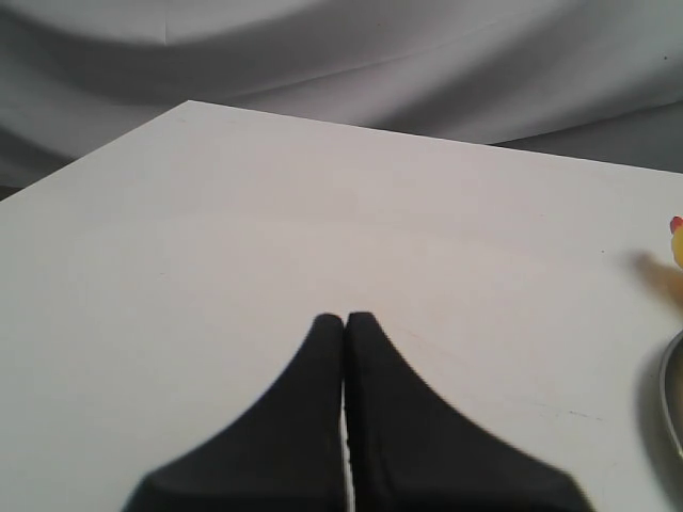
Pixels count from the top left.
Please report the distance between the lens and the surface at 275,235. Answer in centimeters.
48.5 cm
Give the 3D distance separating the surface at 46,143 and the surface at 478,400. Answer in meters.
1.139 m
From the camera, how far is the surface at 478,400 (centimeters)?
33.1 cm
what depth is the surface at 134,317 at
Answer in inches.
15.2 in
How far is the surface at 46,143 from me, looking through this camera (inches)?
45.5 in
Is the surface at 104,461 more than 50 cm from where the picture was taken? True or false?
false
